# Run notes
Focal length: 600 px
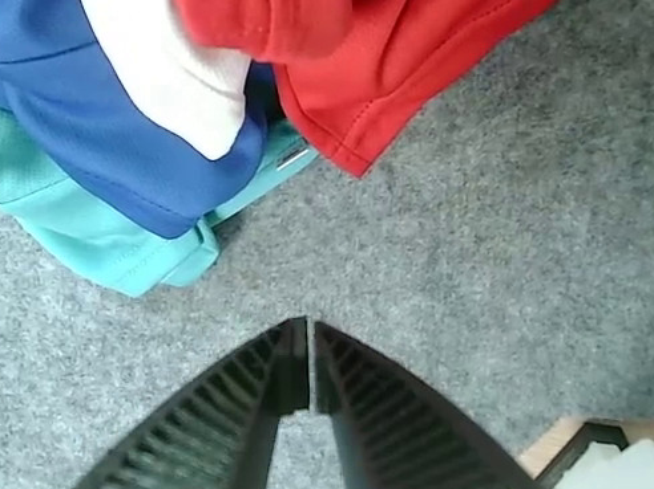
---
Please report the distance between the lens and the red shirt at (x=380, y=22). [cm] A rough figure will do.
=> Estimated at 18 cm.
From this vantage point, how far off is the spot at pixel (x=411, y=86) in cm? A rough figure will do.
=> It's about 20 cm away.
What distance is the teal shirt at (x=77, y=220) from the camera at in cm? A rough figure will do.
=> It's roughly 22 cm from the lens.
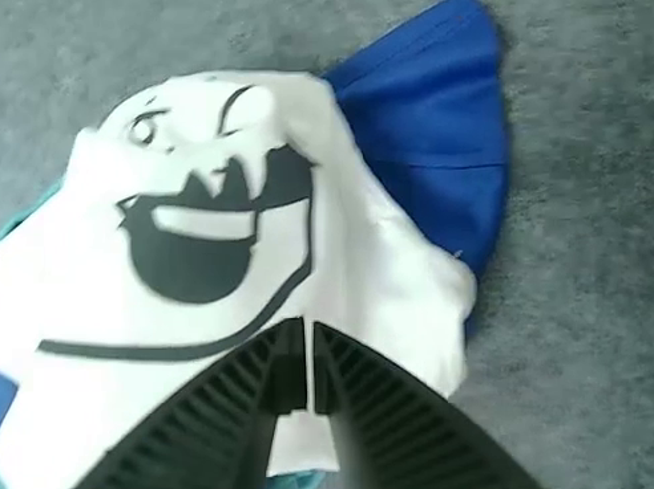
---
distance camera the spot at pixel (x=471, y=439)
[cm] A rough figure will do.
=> It's 9 cm away.
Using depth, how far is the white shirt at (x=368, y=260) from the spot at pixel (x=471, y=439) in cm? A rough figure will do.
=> ~13 cm
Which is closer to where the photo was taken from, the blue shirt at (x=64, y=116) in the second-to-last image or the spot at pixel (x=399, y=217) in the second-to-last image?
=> Going with the blue shirt at (x=64, y=116) in the second-to-last image.
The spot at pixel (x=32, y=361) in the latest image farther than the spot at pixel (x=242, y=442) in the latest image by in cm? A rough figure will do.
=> It's 8 cm deeper.
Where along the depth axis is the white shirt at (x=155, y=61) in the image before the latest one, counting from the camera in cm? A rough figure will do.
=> The white shirt at (x=155, y=61) in the image before the latest one sits about 15 cm away.
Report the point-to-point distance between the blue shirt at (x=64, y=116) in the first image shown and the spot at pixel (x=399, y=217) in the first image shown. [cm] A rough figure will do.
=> It comes to 12 cm.
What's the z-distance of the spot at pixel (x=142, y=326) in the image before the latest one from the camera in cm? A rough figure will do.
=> Estimated at 27 cm.
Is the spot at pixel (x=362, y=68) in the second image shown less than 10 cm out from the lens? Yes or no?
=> no
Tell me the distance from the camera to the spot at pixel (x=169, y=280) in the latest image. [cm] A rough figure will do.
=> Roughly 18 cm from the viewpoint.
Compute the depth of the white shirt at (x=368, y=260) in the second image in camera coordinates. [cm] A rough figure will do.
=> 23 cm.
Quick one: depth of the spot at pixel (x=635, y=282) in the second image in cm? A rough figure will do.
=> 25 cm.
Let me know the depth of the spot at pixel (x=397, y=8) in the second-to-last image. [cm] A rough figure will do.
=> 18 cm, roughly.
